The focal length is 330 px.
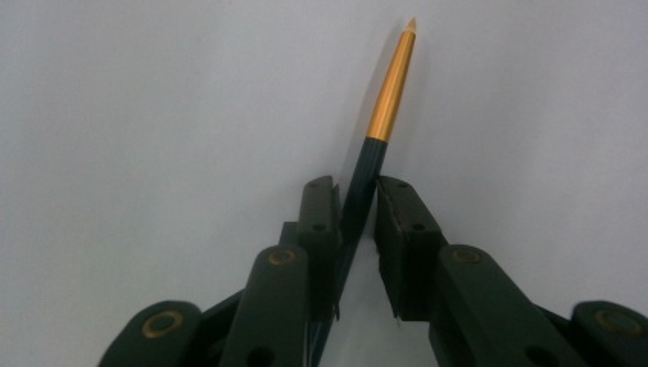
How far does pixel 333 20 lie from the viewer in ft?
0.358

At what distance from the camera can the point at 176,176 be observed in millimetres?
110

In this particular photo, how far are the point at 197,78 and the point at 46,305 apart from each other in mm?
91

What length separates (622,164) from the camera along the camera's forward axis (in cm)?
11.6

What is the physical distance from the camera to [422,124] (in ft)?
0.368

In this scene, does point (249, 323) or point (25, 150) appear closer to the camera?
point (249, 323)

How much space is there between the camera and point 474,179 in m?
0.114

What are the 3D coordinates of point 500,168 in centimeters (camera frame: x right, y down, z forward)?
(6.1, -0.5, 11.4)

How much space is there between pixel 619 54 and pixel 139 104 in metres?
0.164

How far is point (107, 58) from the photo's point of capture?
0.351 feet

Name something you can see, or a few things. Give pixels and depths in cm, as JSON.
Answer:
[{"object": "thin gold-tipped brush", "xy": [390, 100], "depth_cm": 10.6}]

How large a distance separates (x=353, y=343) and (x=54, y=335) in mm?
102

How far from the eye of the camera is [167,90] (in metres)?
0.108

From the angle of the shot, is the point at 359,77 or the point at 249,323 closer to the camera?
the point at 249,323

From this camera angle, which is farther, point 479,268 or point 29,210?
point 29,210

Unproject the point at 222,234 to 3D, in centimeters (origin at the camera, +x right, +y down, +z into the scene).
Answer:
(-3.4, 1.7, 11.2)

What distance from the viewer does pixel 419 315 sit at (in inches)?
2.94

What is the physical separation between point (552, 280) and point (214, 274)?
11.9 centimetres
